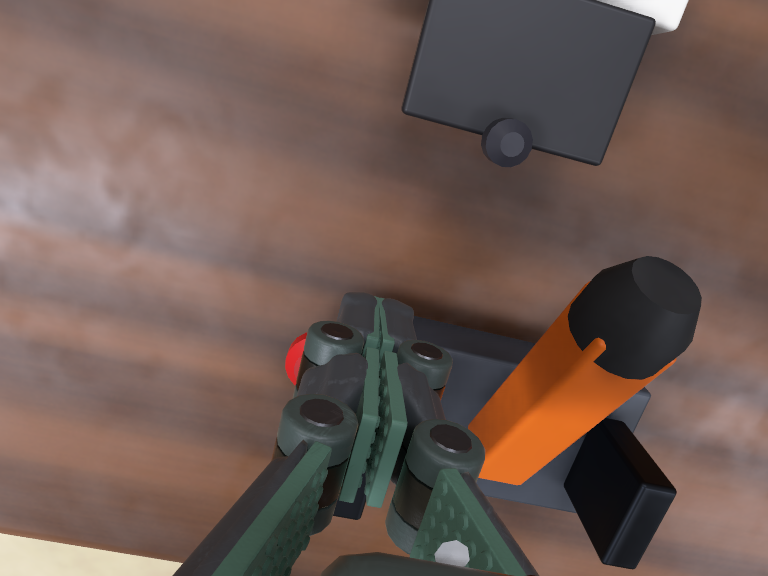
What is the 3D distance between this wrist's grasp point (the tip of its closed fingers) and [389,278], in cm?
7.4

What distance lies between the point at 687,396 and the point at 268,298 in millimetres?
213

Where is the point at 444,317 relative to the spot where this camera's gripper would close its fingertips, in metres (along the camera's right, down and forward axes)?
(0.032, -0.006, 0.078)

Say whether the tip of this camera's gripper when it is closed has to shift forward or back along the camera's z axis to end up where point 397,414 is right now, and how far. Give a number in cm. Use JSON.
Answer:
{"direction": "back", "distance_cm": 5.3}

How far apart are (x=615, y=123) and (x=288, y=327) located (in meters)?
0.159

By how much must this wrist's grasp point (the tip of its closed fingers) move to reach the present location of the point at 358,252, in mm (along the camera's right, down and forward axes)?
(-7, -36, 65)

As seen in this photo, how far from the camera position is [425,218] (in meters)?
0.232

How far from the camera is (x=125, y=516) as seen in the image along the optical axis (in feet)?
0.930

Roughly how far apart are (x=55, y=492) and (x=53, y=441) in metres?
0.032

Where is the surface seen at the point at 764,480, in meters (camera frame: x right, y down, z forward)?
(0.205, 0.104, 0.288)

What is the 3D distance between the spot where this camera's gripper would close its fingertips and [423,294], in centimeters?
7.8

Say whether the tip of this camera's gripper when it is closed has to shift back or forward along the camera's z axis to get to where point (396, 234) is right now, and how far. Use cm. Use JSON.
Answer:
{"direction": "forward", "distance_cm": 6.3}

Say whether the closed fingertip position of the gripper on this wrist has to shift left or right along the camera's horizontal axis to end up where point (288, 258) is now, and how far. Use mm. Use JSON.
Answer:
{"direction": "left", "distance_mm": 38}

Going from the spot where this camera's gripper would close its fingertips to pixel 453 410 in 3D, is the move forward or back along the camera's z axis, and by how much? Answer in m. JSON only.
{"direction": "forward", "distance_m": 0.060}

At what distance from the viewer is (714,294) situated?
24.9 centimetres

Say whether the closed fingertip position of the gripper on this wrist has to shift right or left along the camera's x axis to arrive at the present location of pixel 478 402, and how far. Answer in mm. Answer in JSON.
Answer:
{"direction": "right", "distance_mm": 45}

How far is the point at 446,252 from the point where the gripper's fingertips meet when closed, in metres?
0.082

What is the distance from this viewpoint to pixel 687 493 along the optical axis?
289 millimetres

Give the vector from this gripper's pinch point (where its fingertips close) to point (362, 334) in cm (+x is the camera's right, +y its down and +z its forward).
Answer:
(-0.2, -0.7, -1.8)

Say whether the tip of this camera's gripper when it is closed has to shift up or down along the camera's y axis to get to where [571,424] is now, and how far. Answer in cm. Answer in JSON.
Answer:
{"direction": "down", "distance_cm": 2.2}
